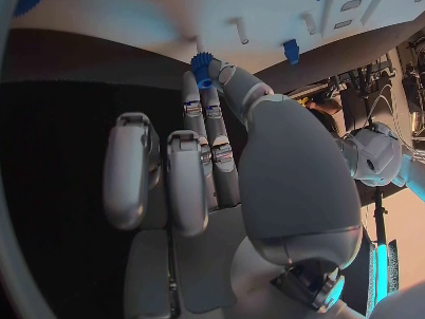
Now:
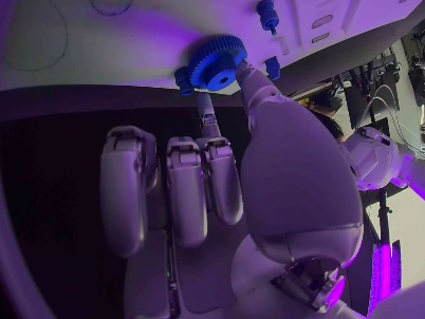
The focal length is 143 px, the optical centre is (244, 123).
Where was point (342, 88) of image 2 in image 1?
[337, 90]
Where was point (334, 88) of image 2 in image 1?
[330, 90]
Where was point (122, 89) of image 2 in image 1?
[121, 53]
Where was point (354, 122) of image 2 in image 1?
[351, 124]
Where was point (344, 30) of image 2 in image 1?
[362, 22]
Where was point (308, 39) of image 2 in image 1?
[332, 24]
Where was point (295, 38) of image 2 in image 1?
[319, 21]
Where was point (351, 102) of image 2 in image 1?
[349, 104]
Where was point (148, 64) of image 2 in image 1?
[161, 16]
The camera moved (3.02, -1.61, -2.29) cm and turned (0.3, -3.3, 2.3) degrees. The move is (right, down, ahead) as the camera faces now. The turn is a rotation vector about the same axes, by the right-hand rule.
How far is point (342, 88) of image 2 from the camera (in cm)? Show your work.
In image 1: (337, 90)
Lens distortion: too large to triangulate
Estimated depth ≈ 112.1 cm
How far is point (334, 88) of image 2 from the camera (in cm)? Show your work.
In image 1: (330, 90)
Lens distortion: too large to triangulate
Estimated depth ≈ 126.0 cm
